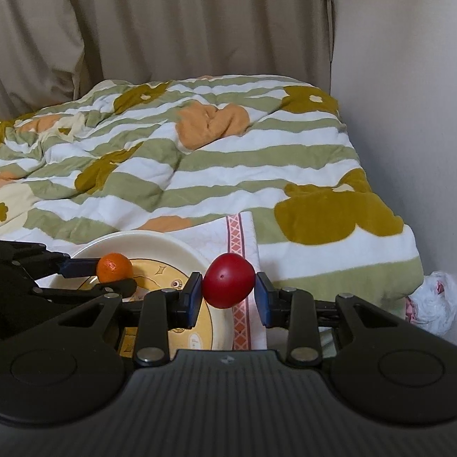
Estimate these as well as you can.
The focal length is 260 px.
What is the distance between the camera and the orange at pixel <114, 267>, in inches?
Somewhere near 8.9 in.
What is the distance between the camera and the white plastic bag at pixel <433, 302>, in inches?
Somewhere near 17.0 in.
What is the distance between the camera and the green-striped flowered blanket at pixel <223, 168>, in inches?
Somewhere near 25.5 in.
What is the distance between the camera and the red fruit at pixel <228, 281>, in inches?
Somewhere near 5.3 in.
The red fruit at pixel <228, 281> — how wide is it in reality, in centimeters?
Something like 2.6 cm.
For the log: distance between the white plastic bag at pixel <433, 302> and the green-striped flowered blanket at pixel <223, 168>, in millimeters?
I get 611 mm.
